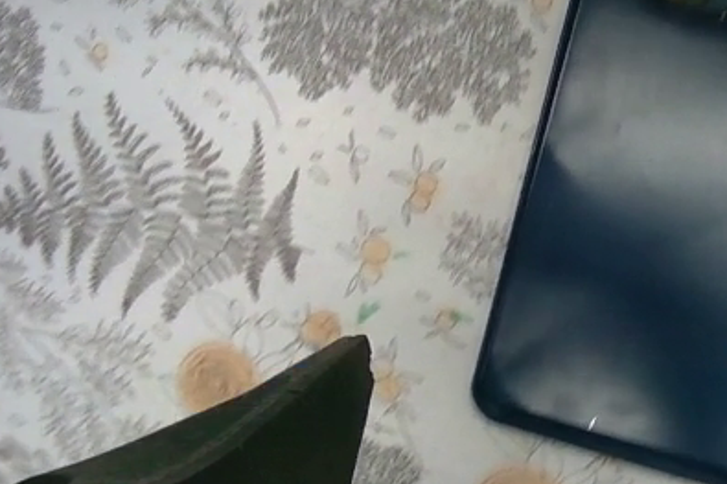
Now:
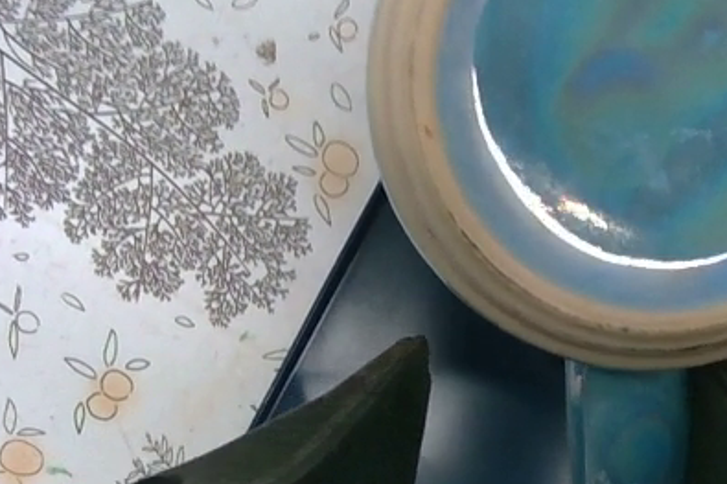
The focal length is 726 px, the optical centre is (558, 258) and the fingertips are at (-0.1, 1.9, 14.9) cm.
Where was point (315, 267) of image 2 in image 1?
[542, 63]
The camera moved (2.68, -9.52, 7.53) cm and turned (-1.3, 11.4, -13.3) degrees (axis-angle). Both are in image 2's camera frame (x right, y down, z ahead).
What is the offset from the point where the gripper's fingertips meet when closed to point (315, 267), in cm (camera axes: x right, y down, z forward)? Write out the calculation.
In image 1: (542, 63)
Lens distortion: small
Without the rotation = (542, 63) rotated by (1.3, -11.4, 13.3) degrees = (445, 26)
Disparity in y = 26 - 267 = -241 px
Pixels from centre = 26 - 258 = -232 px
Depth = (focal length * move down - pixels from centre * move ahead) / disparity = (726 * (-9.52) - (-232) * 7.53) / (-241) = (-6911.52 - (-1746.96)) / (-241) = -5164.56 / (-241) = 21.4 cm
Right of the camera = (x - centre x) * depth / focal length = (315 - 558) * 21.4 / 726 = -7.2 cm
Down from the camera = (y - centre y) * depth / focal length = (267 - 258) * 21.4 / 726 = 0.3 cm
From the fingertips = (right, down, depth) - fingertips = (-7.2, 0.3, 21.4) - (-0.1, 1.9, 14.9) = (-7.1, -1.6, 6.5) cm
Between the fingers? no
